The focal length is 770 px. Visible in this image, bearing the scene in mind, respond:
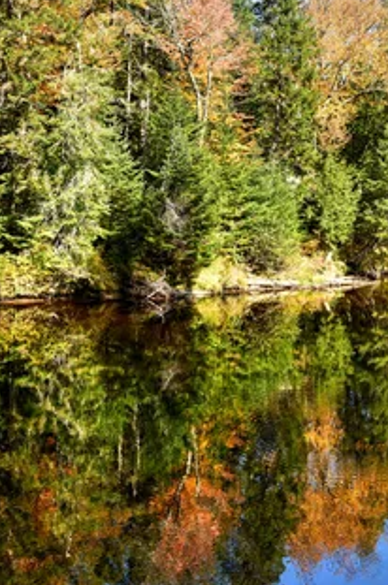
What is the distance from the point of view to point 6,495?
12043mm

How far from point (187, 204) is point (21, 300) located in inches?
309

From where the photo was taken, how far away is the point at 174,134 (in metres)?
30.9

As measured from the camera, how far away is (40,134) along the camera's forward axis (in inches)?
1153

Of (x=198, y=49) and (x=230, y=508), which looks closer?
(x=230, y=508)

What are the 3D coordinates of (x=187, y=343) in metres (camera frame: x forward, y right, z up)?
(24.49, -0.21, -1.61)

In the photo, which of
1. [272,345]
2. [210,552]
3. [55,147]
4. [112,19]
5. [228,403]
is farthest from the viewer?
[112,19]

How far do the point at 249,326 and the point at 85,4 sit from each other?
1626cm

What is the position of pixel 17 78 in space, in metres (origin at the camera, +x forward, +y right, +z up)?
(29.21, -6.76, 8.24)

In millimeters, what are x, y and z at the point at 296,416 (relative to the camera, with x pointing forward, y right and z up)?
(16409, 2177, -2630)

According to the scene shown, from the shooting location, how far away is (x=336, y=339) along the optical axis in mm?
25155

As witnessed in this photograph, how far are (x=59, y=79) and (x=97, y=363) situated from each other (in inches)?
568

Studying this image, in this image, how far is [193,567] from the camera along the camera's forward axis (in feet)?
32.5

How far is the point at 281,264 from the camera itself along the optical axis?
123ft

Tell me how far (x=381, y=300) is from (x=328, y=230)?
5.92 metres

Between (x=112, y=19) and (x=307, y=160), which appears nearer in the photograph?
(x=112, y=19)

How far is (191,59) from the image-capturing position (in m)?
36.4

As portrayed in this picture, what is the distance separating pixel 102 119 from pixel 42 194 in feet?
14.5

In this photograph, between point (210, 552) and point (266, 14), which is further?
point (266, 14)

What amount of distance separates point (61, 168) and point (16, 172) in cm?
199

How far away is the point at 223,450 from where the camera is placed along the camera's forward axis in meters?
14.3

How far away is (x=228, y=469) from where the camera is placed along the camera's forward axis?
13281 millimetres

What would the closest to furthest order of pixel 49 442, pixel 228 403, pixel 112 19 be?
pixel 49 442
pixel 228 403
pixel 112 19
